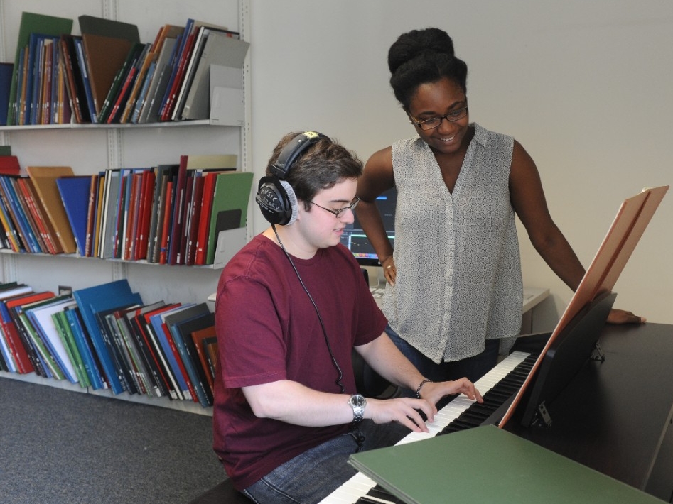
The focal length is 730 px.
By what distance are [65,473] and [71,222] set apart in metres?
1.23

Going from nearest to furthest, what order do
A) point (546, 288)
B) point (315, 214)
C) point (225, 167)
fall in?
point (315, 214) → point (546, 288) → point (225, 167)

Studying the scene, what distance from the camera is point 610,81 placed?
258 cm

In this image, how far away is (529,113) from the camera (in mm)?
2727

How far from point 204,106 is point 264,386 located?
2057 millimetres

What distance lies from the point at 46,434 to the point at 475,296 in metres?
2.15

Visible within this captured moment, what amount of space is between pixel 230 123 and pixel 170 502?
1.59m

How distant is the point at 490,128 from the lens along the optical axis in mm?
2796

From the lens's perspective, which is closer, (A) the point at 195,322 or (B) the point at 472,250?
(B) the point at 472,250

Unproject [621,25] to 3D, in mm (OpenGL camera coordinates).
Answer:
(1013, 808, -2538)

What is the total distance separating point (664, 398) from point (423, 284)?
24.3 inches

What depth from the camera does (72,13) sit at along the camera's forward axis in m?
3.72

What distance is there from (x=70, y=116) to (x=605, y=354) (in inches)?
109

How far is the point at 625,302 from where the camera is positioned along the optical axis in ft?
8.66

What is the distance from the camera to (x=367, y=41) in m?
3.02

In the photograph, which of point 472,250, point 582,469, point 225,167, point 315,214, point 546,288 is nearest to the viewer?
point 582,469

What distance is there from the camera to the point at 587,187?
2.66 meters

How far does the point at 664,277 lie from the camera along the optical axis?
2.57 metres

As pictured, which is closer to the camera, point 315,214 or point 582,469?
point 582,469

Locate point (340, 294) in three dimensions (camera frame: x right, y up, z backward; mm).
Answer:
(10, -92, -1557)

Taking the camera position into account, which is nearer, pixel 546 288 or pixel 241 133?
pixel 546 288

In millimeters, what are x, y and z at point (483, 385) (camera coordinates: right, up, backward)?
(314, -285, -1538)

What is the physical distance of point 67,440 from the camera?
3.01 m
